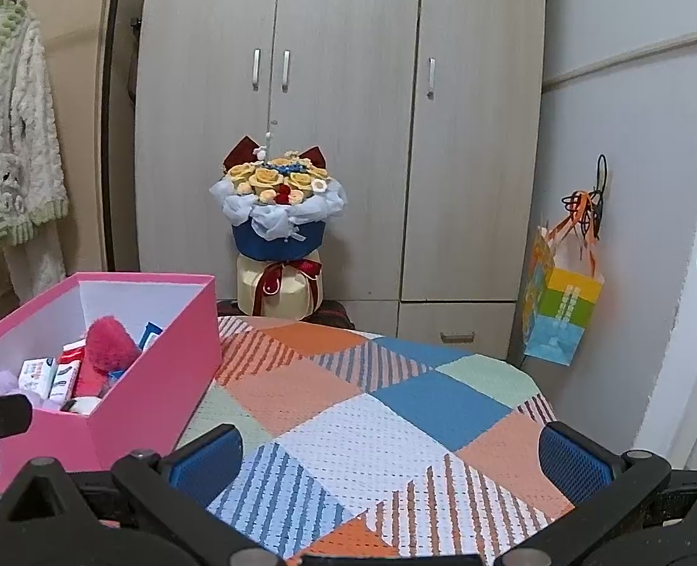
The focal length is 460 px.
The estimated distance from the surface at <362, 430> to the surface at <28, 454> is 311mm.
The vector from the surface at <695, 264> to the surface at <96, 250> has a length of 1479mm.
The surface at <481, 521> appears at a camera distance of 325mm.
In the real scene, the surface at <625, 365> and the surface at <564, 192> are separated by 499mm, point to point.
